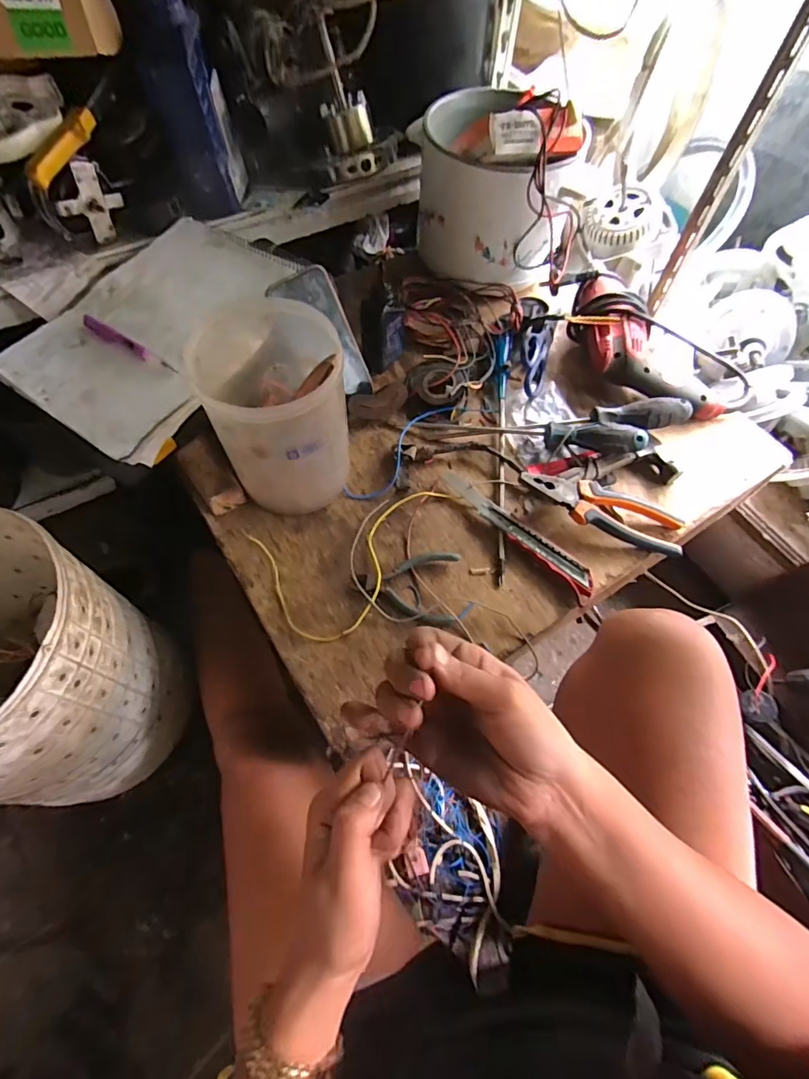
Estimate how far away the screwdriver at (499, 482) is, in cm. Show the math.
Edge pixels: (504, 330), (498, 588)
Real size across the view: about 31.5 cm
Apparent size = sqrt((504 - 498)^2 + (588 - 330)^2) = 258 px
Focal length: about 490 px
Distance = focal length * real size / apparent size = 490 * 31.5 / 258 = 59.8 cm
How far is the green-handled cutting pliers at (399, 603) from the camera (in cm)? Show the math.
Edge pixels: (352, 576), (470, 609)
Real size across the view: about 12.8 cm
Apparent size = sqrt((470 - 352)^2 + (609 - 576)^2) = 123 px
Distance = focal length * real size / apparent size = 490 * 12.8 / 123 = 51.0 cm
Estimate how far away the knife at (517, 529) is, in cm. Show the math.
Edge pixels: (448, 472), (592, 591)
Real size across the view: about 20.8 cm
Apparent size = sqrt((592 - 448)^2 + (591 - 472)^2) = 187 px
Distance = focal length * real size / apparent size = 490 * 20.8 / 187 = 54.5 cm
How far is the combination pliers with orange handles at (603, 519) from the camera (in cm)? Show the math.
Edge pixels: (520, 479), (679, 546)
Real size across the view: about 19.0 cm
Apparent size = sqrt((679 - 520)^2 + (546 - 479)^2) = 173 px
Distance = focal length * real size / apparent size = 490 * 19.0 / 173 = 53.8 cm
